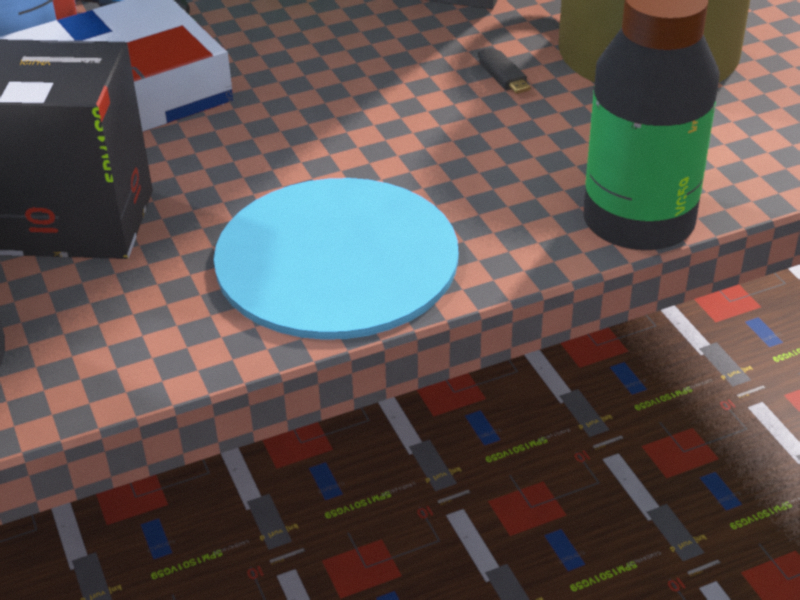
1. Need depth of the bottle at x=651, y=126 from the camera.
~49.5 cm
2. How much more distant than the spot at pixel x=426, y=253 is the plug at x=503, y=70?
~9.9 cm
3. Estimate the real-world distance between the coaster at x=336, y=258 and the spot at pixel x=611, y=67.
~12.9 cm
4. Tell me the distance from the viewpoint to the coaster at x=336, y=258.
~52.7 cm
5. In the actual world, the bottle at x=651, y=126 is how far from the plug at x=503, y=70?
~14.6 cm
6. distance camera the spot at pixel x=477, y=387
~135.1 cm
